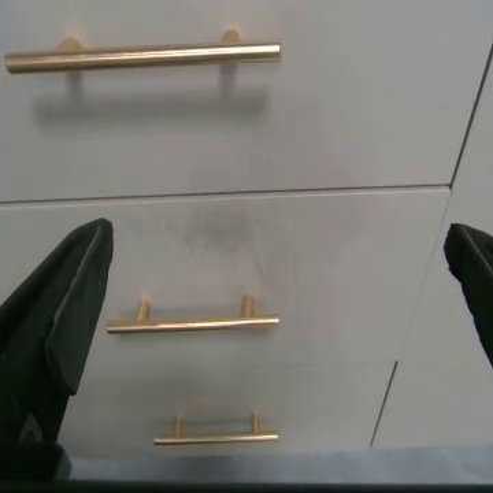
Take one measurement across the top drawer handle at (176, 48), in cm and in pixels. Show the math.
Actual span ~ 13.0 cm
Edges: (5, 57), (279, 44)
Span in the image = sqrt((279 - 5)**2 + (57 - 44)**2) = 274 px
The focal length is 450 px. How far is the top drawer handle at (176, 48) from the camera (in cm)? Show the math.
Distance = focal length * actual span / span in the image = 450 * 13.0 / 274 = 21.4 cm
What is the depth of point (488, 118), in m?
0.268
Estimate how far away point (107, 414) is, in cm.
52.3
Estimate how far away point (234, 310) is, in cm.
38.5
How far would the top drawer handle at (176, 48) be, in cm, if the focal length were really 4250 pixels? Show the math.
Distance = focal length * actual span / span in the image = 4250 * 13.0 / 274 = 201.6 cm
